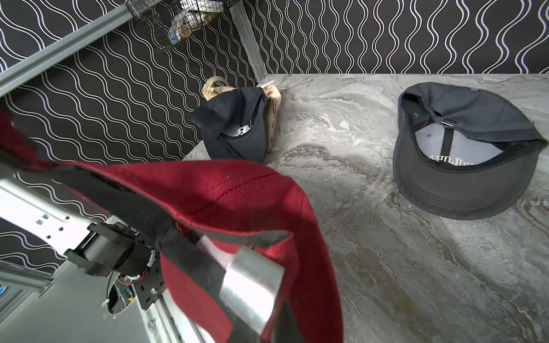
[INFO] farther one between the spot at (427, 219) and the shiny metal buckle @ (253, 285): the spot at (427, 219)
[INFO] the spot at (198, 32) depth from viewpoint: 69.1 cm
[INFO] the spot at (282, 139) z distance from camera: 55.7 cm
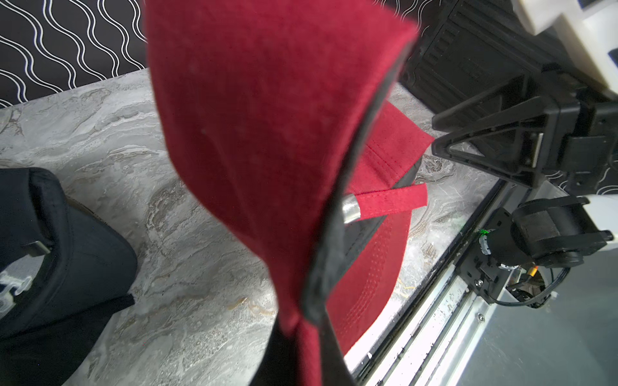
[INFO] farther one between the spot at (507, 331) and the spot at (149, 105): the spot at (149, 105)
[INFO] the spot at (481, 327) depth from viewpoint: 35.0 cm
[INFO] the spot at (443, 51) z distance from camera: 51.2 cm
